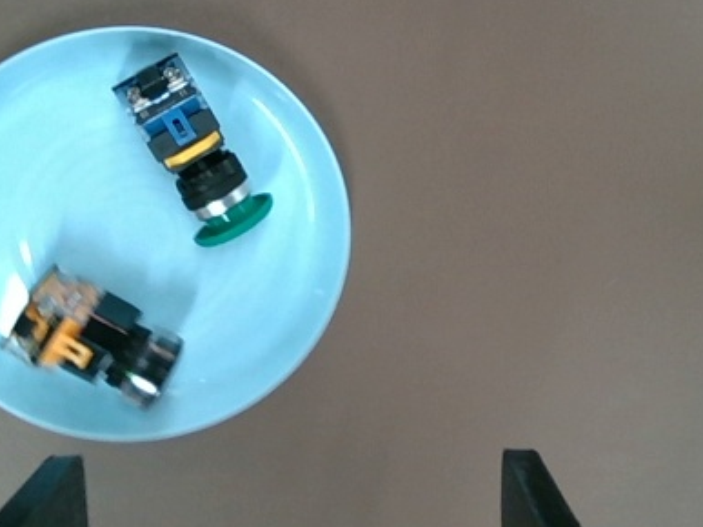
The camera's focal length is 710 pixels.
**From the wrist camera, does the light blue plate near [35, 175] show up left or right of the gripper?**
left

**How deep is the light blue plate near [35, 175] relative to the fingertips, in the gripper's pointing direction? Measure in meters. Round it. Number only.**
0.14

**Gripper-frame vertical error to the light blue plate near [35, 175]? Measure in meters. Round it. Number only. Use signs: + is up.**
0.06

